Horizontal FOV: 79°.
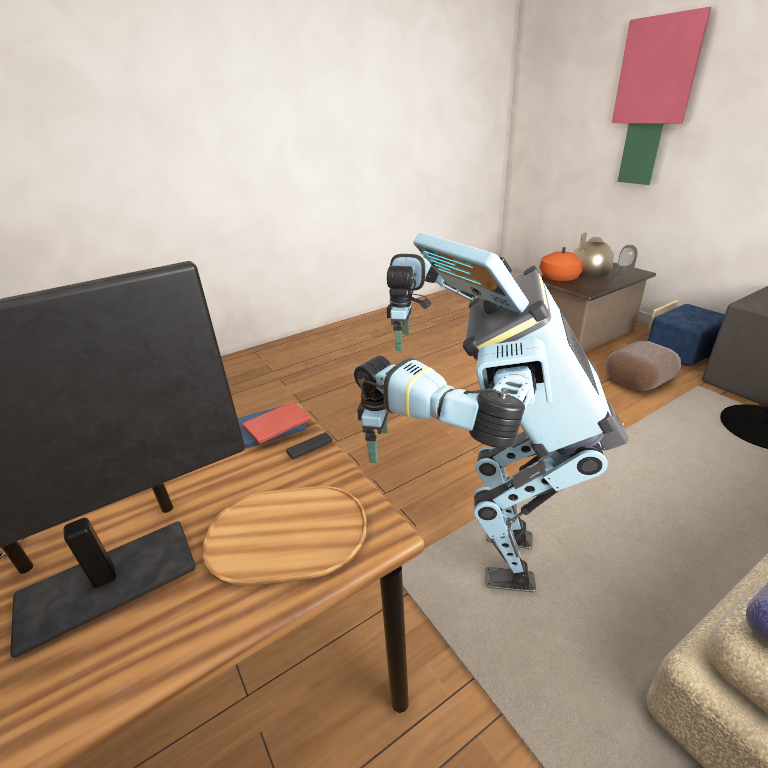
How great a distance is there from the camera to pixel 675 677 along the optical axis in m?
1.315

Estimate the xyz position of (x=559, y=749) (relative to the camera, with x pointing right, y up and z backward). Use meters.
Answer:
(0.528, -1.099, -1.399)

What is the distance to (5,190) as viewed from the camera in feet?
8.656

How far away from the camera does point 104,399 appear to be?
92.7 cm

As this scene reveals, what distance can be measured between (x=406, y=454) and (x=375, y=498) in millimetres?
1309

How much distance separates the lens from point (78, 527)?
39.78 inches

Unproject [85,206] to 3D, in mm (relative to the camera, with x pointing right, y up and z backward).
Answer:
(-1840, 1094, -2868)

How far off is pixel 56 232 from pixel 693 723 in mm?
3757

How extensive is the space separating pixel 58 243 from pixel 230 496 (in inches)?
98.06

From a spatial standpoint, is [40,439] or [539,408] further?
[539,408]

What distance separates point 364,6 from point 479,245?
7.368 ft

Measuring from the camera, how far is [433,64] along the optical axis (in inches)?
145.64

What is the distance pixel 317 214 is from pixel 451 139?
56.04 inches

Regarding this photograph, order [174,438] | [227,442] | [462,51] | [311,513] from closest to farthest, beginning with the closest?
1. [174,438]
2. [227,442]
3. [311,513]
4. [462,51]

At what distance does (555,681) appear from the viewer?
1.559m

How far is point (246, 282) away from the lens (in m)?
3.614

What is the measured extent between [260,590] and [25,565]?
604mm

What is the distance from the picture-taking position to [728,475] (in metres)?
2.321

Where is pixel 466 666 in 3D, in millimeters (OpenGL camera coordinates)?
(286, -981, -1615)

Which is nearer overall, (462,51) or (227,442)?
(227,442)

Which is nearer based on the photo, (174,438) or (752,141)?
(174,438)

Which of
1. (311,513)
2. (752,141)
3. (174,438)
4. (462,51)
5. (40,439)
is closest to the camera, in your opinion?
(40,439)

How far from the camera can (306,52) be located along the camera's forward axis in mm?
3174
